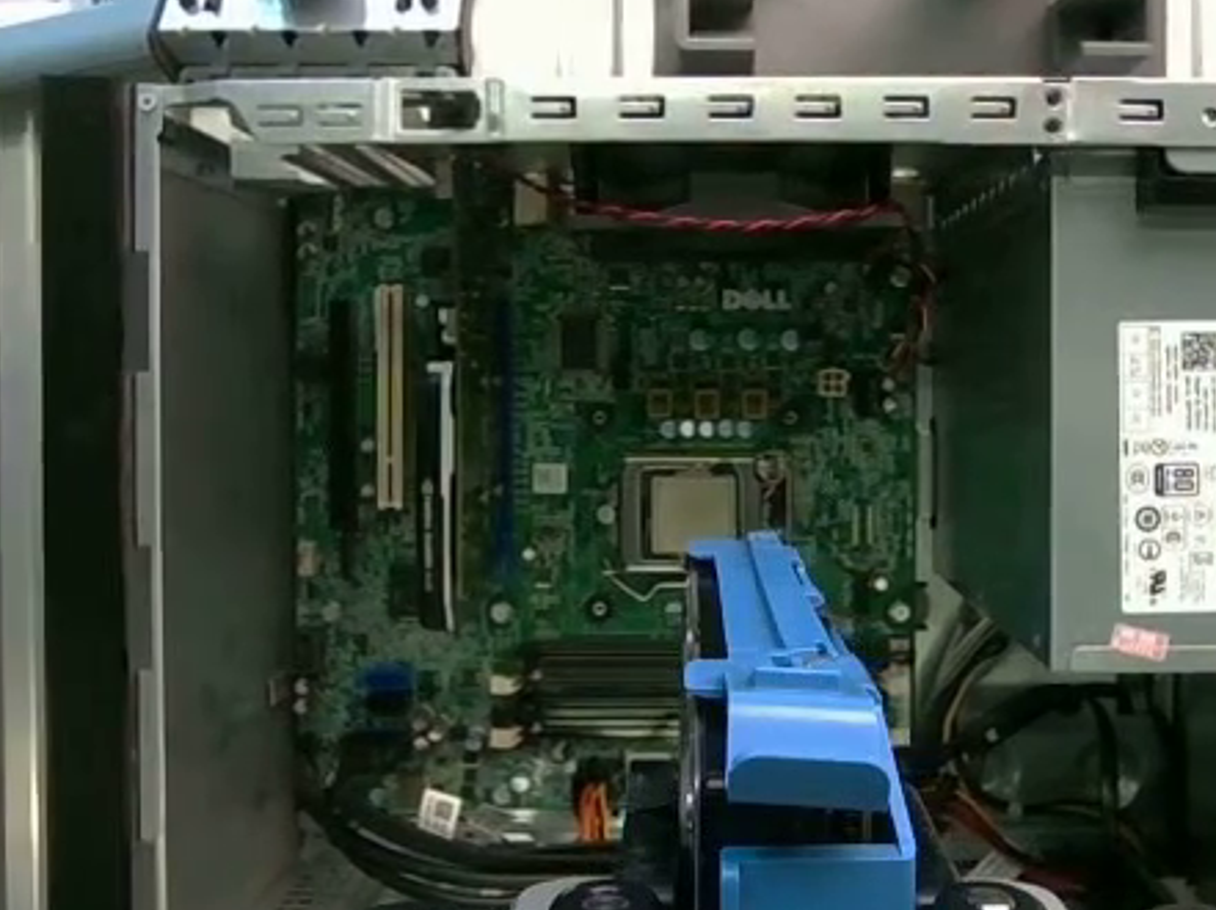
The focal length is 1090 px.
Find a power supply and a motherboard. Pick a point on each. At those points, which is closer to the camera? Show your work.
Power supply: at (1184, 428), depth ≈ 28.9 cm
Motherboard: at (630, 456), depth ≈ 42.5 cm
Comparison: 28.9 < 42.5
Closer to the camera: power supply
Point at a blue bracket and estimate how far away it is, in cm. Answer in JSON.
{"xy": [787, 773], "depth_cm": 11.2}
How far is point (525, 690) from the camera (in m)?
0.420
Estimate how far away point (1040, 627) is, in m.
0.298
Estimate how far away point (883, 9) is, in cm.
43.8
